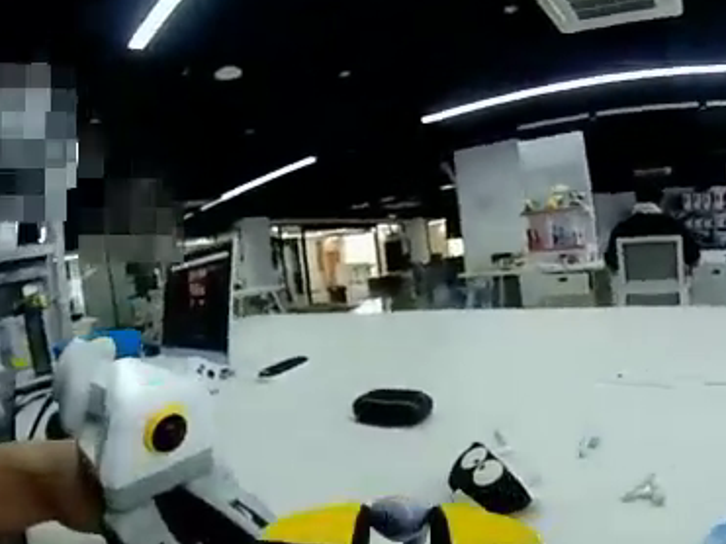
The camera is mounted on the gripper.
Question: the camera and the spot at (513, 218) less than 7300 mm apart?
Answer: Yes

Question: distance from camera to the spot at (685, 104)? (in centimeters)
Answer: Approximately 346.9 cm

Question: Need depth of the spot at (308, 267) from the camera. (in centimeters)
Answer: Approximately 577.8 cm

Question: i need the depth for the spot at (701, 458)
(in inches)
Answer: Approximately 8.5 in

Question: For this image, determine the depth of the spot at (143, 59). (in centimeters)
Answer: Approximately 248.8 cm

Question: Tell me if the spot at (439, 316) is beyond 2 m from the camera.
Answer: No

